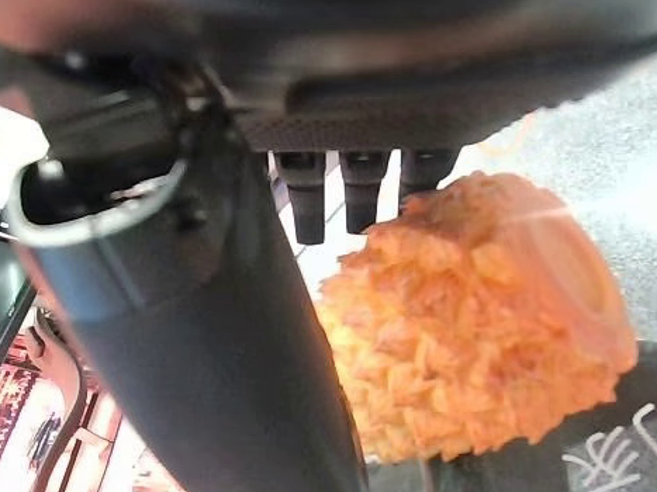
[INFO] depth of the spot at pixel <500, 458>: 14.4 cm
[INFO] more distant: the spot at pixel <511, 186> or the spot at pixel <591, 338>: the spot at pixel <511, 186>
[INFO] 3D distance between the spot at pixel <591, 338> and the spot at pixel <511, 186>: 4.9 cm
[INFO] camera proximity the spot at pixel <618, 489> vs the spot at pixel <280, 248>: the spot at pixel <280, 248>
